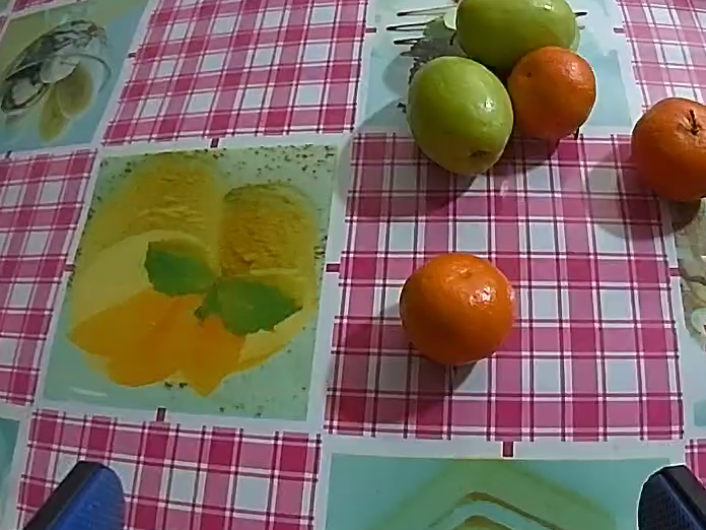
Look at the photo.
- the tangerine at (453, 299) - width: 4 centimetres
